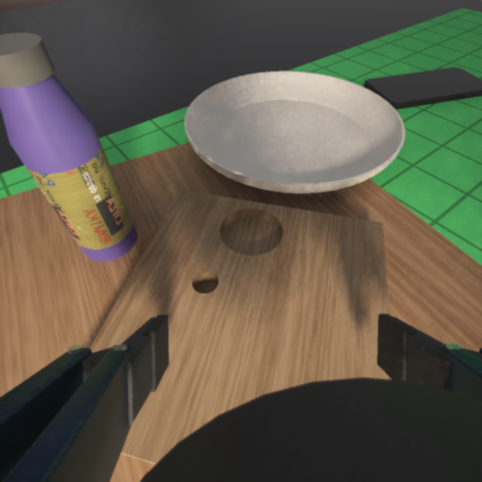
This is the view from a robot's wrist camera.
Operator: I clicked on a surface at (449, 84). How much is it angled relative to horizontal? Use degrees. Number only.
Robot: 0
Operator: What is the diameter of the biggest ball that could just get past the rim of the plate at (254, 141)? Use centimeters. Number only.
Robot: 21.3
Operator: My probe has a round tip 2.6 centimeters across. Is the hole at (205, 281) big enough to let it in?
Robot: no
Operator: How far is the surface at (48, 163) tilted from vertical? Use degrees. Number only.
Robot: 0
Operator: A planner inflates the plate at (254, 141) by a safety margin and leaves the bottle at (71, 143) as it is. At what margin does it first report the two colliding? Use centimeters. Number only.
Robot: 8.0
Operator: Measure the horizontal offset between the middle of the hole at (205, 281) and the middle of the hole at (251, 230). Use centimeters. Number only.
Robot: 5.4
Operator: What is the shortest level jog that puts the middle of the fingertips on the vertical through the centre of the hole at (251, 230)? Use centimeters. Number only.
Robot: 9.3
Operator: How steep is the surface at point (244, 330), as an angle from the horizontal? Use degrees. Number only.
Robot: 0
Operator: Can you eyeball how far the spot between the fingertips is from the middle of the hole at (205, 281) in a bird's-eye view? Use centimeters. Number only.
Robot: 6.2
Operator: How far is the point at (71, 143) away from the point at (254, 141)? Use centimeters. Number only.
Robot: 20.1
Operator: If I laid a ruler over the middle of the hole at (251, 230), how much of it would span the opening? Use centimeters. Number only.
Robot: 4.7
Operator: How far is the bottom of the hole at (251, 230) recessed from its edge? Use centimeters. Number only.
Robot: 1.0
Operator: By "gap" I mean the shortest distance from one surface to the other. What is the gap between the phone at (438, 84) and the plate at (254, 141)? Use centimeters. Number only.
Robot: 4.5
